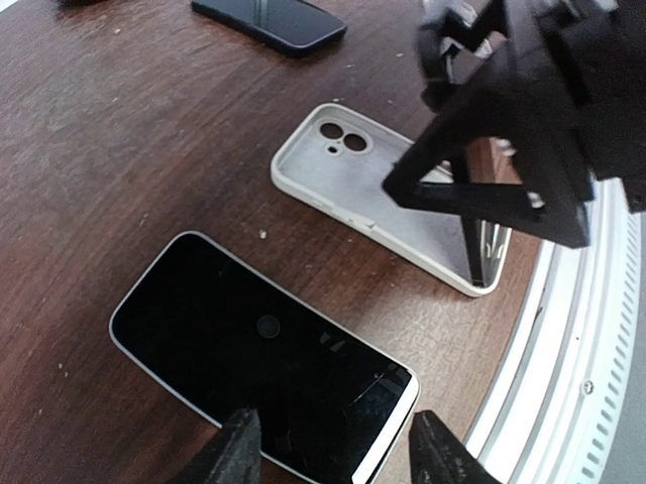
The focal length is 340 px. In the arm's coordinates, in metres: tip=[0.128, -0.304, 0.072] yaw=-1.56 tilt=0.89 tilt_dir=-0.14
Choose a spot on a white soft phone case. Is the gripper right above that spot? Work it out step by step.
White soft phone case: pixel (330, 176)
Spot straight below the gripper: (312, 420)
Gap right in the image ~ 0.006 m
Gap up in the image ~ 0.136 m
Image right, in the arm's axes = (cos(yaw), sin(yaw)) = (cos(-1.56), sin(-1.56)) = (0.011, -1.000)
Image up, in the arm's axes = (-sin(yaw), cos(yaw)) = (1.000, 0.011)
Move = gap right * image right + gap up * image up = 0.006 * (0.011, -1.000) + 0.136 * (1.000, 0.011) = (0.136, -0.005) m
Target = tip + move = (0.128, -0.304) + (0.136, -0.005) = (0.264, -0.309) m
Distance to move = sqrt(0.136**2 + (-0.005)**2) = 0.136 m
Lined up (within 0.02 m)? 0.136 >= 0.02, so no
